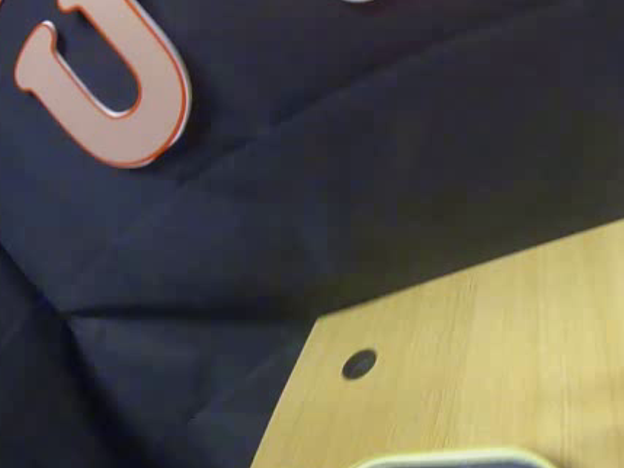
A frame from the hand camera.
Input: Which of these two is further from the camera: the point at (432, 189), the point at (304, 9)? Return JSON.
Output: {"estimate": "point at (432, 189)"}
Input: How far are the point at (207, 13) and the point at (556, 188) from each other, in cm? Return JSON.
Output: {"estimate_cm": 42.0}
Input: From the camera, how far is the point at (556, 188), in cm? Return JSON.
Output: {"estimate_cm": 44.6}
Input: which of the point at (237, 351) and the point at (207, 13) does the camera see from farther away
Return JSON.
Output: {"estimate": "point at (237, 351)"}
Input: Let me know the depth of the point at (557, 157). Give it in cm. Return JSON.
Output: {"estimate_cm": 41.7}
Input: How far is the point at (140, 320) from me, looking through this camera, in cm? Return JSON.
Output: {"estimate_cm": 75.1}
